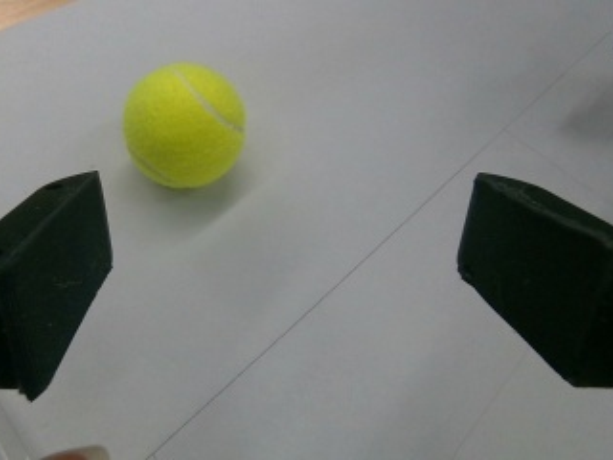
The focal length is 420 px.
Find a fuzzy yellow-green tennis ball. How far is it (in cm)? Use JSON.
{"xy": [182, 110], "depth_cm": 19.8}
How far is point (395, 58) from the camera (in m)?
0.327
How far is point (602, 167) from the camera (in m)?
0.290
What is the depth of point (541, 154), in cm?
29.1
